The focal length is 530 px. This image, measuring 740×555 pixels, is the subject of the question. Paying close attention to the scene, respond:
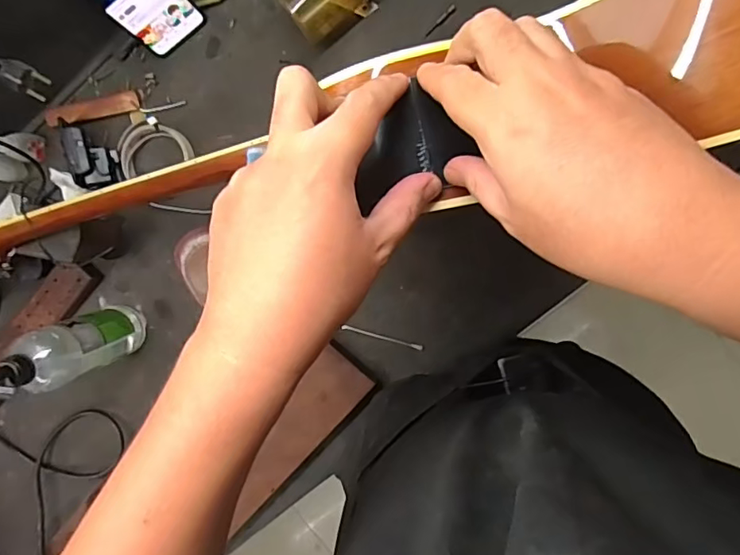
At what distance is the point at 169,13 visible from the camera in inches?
23.32

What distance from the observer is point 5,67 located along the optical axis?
516 millimetres

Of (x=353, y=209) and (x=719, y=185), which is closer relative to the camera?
(x=719, y=185)

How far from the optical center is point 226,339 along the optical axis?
26.0cm

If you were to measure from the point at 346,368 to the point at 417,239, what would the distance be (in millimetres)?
180

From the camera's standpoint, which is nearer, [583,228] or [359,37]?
[583,228]

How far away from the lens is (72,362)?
56.3 centimetres

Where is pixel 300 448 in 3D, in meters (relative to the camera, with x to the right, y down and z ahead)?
(-0.086, 0.212, 0.654)

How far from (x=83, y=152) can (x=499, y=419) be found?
1.839 feet

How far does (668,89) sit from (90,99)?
63.2 centimetres

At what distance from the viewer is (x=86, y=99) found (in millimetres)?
648

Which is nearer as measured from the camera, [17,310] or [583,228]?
[583,228]

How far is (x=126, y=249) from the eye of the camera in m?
0.681

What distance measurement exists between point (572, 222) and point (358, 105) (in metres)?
0.125

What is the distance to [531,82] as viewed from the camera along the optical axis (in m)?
0.239

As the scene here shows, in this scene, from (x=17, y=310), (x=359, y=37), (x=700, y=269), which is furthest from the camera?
(x=17, y=310)

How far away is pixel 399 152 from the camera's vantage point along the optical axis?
1.087 feet

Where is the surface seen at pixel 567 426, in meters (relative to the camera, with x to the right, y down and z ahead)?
(0.128, 0.097, 0.338)

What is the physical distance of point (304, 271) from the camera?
25.7 centimetres

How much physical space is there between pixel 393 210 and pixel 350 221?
0.130 feet

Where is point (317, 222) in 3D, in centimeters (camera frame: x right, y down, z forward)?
(-2.6, -2.7, 25.9)

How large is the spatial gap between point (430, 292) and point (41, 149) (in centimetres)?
51.9

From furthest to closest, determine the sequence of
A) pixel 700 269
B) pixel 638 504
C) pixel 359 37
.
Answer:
pixel 359 37, pixel 638 504, pixel 700 269
